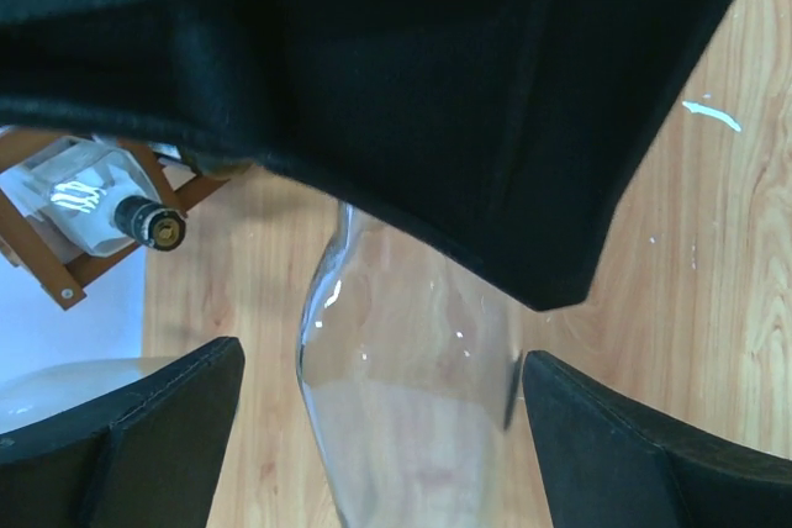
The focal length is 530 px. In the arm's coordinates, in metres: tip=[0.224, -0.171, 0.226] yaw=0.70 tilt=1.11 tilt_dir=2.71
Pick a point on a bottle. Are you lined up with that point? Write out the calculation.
Bottle: at (89, 185)
Going straight down, the gripper lands at: (618, 346)
Offset right in the image ≈ -0.311 m
Offset up in the image ≈ 0.105 m
Image right, in the arm's axes = (cos(yaw), sin(yaw)) = (cos(0.70), sin(0.70)) = (0.765, 0.644)
Image up, in the arm's axes = (-sin(yaw), cos(yaw)) = (-0.644, 0.765)
Move = offset right × image right + offset up × image up = -0.311 × (0.765, 0.644) + 0.105 × (-0.644, 0.765) = (-0.306, -0.120) m
New position = tip + move = (0.224, -0.171) + (-0.306, -0.120) = (-0.082, -0.291) m
Length of the move = √((-0.306)² + (-0.120)²) = 0.329 m
Lined up (within 0.02 m)? 0.329 ≥ 0.02, so no
